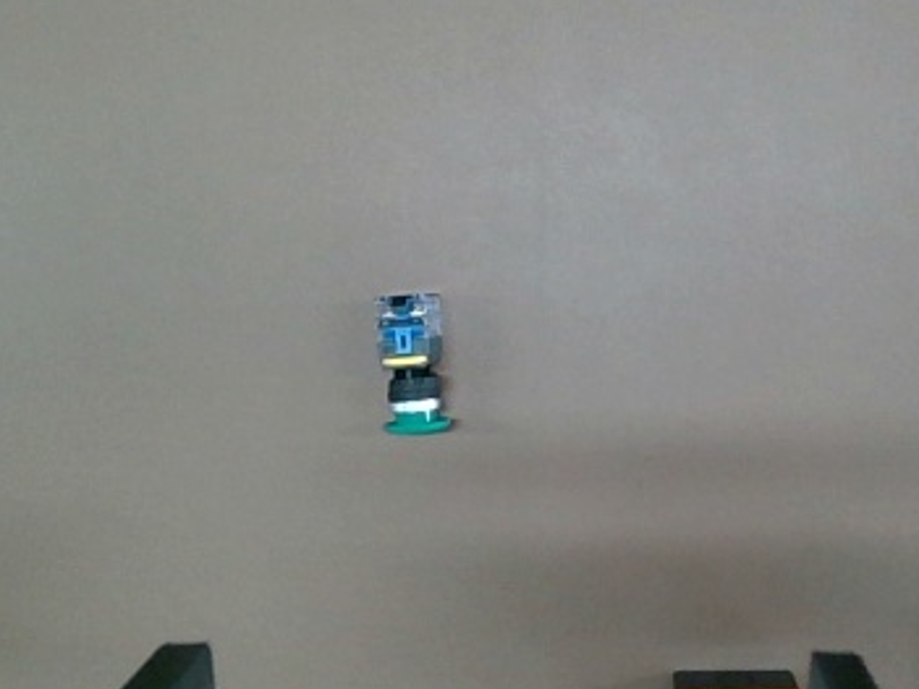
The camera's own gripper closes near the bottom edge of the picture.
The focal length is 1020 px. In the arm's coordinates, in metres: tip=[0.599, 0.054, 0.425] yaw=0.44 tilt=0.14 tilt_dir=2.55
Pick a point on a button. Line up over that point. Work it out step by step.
Button: pixel (414, 370)
Spot straight below the gripper: (616, 411)
Gap right in the picture ≈ -0.114 m
Gap up in the picture ≈ 0.026 m
Picture right, in the arm's axes = (cos(yaw), sin(yaw)) = (cos(0.44), sin(0.44)) = (0.905, 0.426)
Picture up, in the arm's axes = (-sin(yaw), cos(yaw)) = (-0.426, 0.905)
Move = gap right × picture right + gap up × picture up = -0.114 × (0.905, 0.426) + 0.026 × (-0.426, 0.905) = (-0.114, -0.025) m
Goal = tip + move = (0.599, 0.054) + (-0.114, -0.025) = (0.485, 0.029) m
Length of the move = √((-0.114)² + (-0.025)²) = 0.117 m
Already lined up (within 0.02 m)? 0.117 ≥ 0.02, so no
